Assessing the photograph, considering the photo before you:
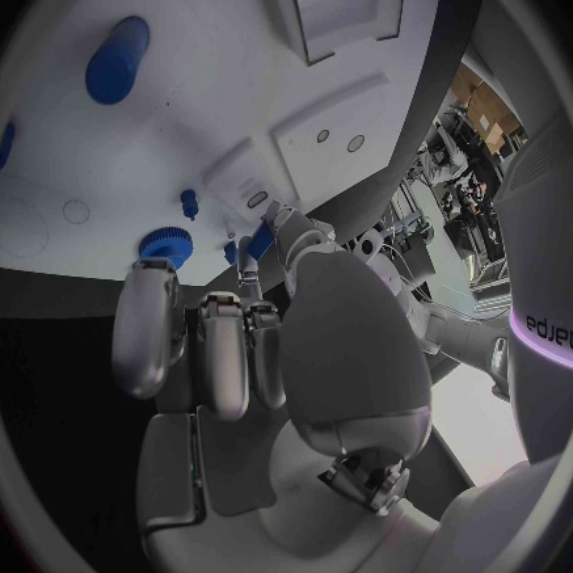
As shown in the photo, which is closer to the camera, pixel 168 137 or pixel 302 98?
pixel 168 137

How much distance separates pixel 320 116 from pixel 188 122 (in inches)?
3.94

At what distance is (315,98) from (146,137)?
124 millimetres

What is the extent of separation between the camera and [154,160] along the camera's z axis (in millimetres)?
89

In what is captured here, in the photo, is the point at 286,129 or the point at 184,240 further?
the point at 184,240

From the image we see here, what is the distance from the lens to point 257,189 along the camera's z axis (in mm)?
166

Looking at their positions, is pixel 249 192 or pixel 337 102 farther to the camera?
pixel 249 192

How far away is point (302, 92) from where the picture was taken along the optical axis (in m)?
0.10

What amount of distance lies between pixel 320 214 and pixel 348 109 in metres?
0.20

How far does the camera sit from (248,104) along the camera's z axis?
9.3 cm

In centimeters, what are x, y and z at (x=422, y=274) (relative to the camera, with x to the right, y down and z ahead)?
(117.1, -7.3, 124.8)

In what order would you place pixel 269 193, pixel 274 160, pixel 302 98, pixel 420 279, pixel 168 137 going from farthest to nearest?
pixel 420 279, pixel 269 193, pixel 274 160, pixel 302 98, pixel 168 137

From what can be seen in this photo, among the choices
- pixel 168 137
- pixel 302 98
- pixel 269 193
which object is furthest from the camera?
pixel 269 193

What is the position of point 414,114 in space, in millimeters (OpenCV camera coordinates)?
(170, -180, 151)

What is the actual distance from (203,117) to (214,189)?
5.5cm

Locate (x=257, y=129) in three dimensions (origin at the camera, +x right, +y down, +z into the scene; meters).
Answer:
(-0.022, -0.097, 0.114)

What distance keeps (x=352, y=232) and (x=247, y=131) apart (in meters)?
0.50

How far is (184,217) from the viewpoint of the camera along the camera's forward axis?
15.4cm

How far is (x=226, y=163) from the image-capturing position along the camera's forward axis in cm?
12.3

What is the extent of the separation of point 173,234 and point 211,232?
0.05 m

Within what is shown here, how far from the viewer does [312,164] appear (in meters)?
0.17

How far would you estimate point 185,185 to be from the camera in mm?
125

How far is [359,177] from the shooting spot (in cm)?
24.3
